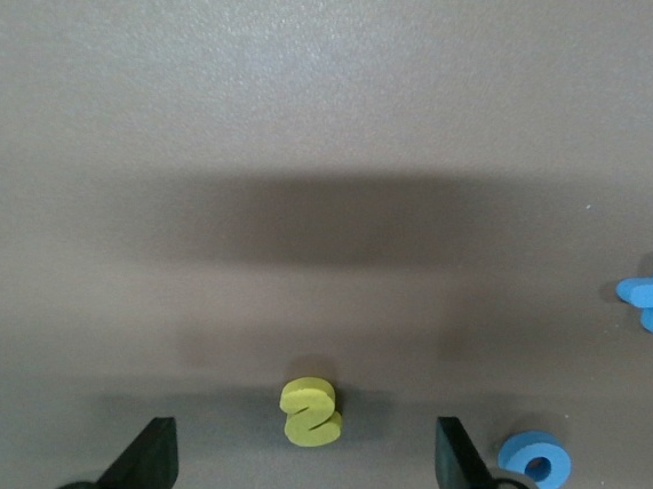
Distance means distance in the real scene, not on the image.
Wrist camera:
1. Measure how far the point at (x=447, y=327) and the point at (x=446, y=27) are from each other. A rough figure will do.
~4 inches
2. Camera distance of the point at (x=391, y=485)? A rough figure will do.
~7 inches
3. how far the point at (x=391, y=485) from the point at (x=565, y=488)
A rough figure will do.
~3 inches
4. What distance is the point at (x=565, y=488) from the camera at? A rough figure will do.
~7 inches
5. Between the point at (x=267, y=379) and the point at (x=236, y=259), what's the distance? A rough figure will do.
~2 inches
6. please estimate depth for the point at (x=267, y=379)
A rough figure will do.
~6 inches
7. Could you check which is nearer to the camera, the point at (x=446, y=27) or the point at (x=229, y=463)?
The point at (x=446, y=27)
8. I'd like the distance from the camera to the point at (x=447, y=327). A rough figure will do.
~6 inches
